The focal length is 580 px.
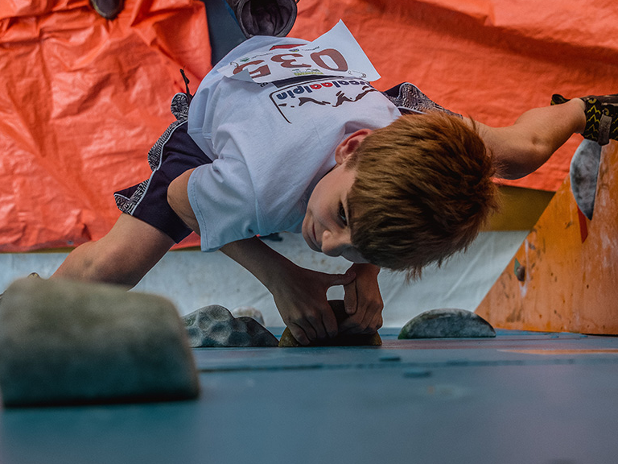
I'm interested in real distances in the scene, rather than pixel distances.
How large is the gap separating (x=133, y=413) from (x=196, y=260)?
1.88 meters

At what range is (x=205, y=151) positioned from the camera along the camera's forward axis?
1144 millimetres

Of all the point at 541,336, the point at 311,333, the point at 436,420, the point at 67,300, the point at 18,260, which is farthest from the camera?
the point at 18,260

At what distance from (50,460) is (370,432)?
0.40 feet

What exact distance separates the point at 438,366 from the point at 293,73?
0.68 metres

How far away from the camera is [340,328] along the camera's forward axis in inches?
38.1

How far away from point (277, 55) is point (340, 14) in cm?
85

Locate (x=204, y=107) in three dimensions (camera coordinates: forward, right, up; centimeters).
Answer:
(114, -20, 24)

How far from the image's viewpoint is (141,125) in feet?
6.28

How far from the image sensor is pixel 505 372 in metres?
0.45

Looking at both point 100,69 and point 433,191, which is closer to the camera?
point 433,191

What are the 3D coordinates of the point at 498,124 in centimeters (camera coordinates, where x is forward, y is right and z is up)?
(189, 62, 35)

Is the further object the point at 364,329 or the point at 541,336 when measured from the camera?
the point at 541,336

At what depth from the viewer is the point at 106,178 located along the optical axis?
1.94 m

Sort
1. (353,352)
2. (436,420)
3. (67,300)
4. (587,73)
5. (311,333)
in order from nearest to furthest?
1. (436,420)
2. (67,300)
3. (353,352)
4. (311,333)
5. (587,73)

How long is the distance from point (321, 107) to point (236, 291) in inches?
50.9

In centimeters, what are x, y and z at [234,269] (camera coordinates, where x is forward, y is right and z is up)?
(211, -27, -14)

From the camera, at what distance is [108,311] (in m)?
0.31

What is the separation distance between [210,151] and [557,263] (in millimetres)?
966

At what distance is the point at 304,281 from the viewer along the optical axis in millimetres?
986

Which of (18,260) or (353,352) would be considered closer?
(353,352)

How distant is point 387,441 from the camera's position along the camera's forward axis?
23 centimetres

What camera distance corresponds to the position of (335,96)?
97 cm
